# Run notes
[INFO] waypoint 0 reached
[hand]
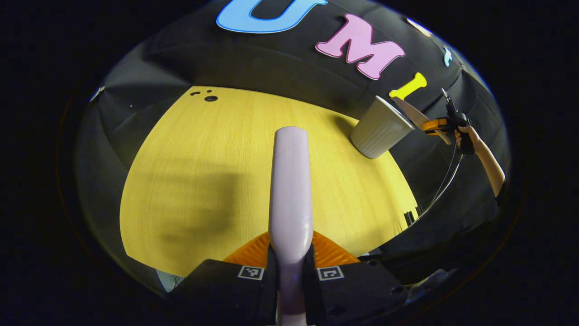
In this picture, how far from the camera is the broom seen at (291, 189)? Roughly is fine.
0.12 meters
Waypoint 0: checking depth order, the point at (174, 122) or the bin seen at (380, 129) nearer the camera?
the point at (174, 122)
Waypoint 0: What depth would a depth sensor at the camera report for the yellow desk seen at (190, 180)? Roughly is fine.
0.26 meters
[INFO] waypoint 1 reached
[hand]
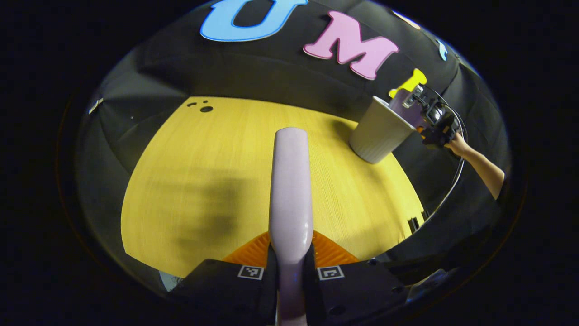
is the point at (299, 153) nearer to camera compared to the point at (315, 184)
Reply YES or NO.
YES
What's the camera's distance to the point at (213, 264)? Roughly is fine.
0.06 meters
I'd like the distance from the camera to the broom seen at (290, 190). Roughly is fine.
0.12 meters
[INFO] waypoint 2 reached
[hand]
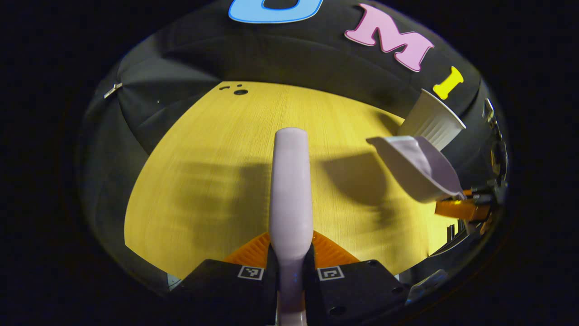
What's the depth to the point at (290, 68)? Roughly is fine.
0.47 meters
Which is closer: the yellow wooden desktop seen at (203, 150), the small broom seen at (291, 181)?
the small broom
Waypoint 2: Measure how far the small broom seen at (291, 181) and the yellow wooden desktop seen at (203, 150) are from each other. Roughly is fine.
0.25 meters
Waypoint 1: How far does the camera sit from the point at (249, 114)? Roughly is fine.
0.54 meters
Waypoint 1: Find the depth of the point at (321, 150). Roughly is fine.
0.50 meters
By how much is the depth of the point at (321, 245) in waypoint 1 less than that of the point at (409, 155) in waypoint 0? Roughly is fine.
0.67 meters
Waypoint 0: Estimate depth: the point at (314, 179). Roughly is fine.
0.39 meters
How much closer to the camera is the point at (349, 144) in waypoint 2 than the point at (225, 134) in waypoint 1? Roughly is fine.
0.08 meters
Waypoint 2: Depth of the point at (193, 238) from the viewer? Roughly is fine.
0.16 meters
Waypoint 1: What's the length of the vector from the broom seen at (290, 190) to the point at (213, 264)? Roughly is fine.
0.09 meters
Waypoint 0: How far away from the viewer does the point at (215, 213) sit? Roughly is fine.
0.24 meters
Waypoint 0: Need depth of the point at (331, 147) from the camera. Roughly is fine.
0.51 meters
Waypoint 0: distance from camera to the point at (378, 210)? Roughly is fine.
0.40 meters
